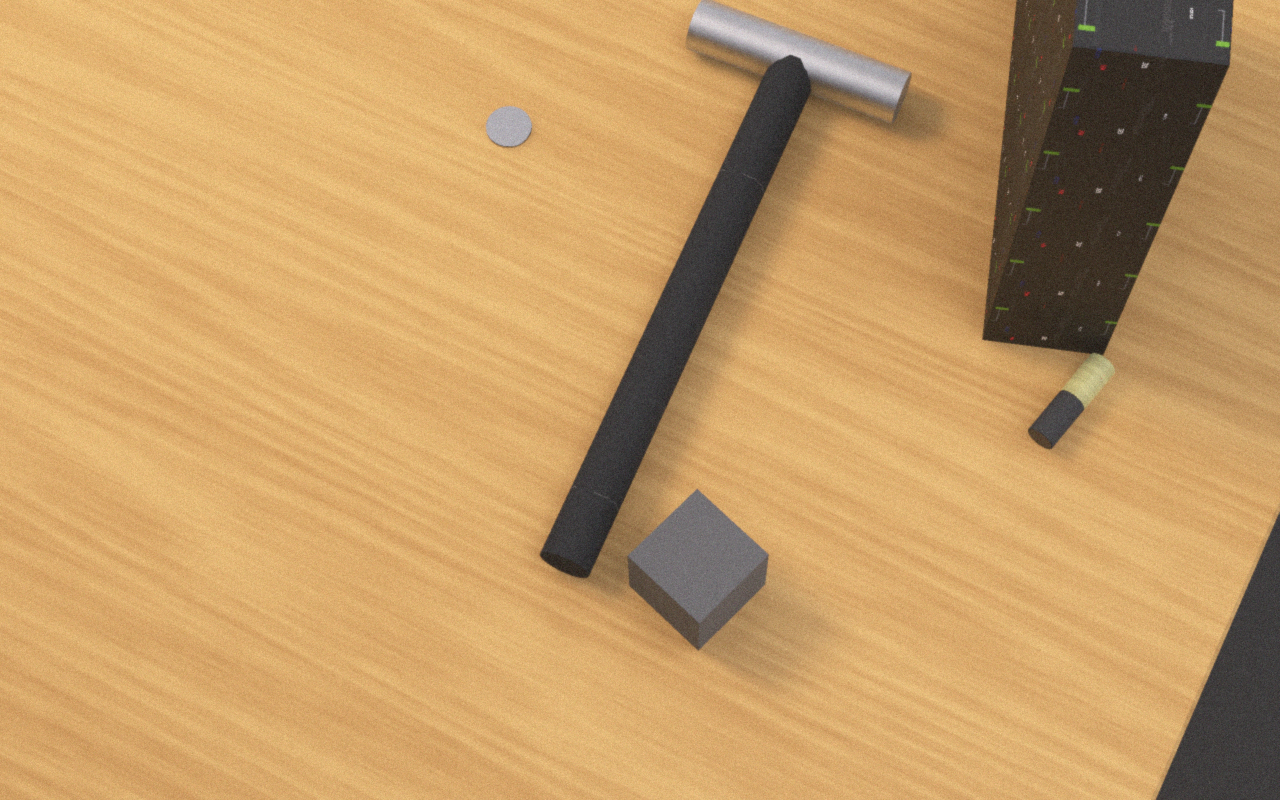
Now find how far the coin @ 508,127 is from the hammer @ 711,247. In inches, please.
It's about 5.1in.

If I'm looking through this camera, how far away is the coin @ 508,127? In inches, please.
Roughly 45.4in.

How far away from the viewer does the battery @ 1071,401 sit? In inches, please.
42.6in or so.

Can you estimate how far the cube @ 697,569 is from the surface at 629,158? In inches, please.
That's roughly 9.2in.

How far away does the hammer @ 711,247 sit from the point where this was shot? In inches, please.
The depth is 43.4in.

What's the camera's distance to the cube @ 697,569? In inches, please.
I'd say 40.2in.

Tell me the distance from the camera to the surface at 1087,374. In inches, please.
About 42.8in from the camera.

